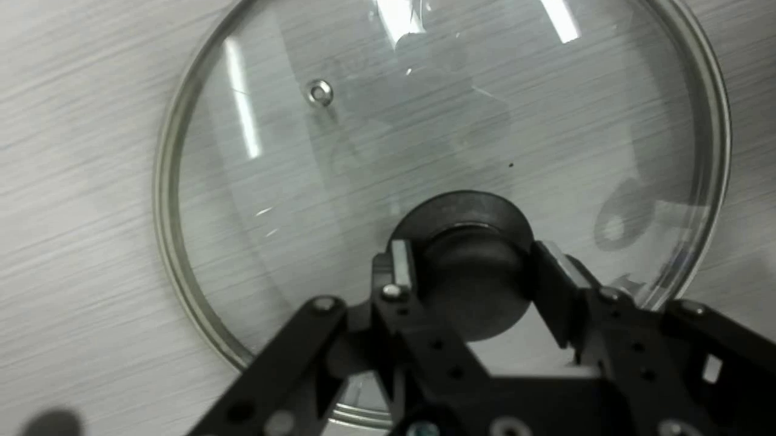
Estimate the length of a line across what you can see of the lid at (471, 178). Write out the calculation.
Real size ≈ 26.3 cm
Edge pixels: (156, 185), (727, 174)
Size in the image = √((727 - 156)² + (185 - 174)²) = 571 px
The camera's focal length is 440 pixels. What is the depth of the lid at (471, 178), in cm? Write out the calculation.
Depth = focal length · real size / size in the image = 440 · 26.3 / 571 = 20.3 cm
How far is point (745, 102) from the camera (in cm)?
21.8
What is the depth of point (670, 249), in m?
0.25
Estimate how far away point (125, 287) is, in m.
0.24
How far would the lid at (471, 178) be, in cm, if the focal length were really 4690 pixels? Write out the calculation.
Depth = focal length · real size / size in the image = 4690 · 26.3 / 571 = 216.0 cm
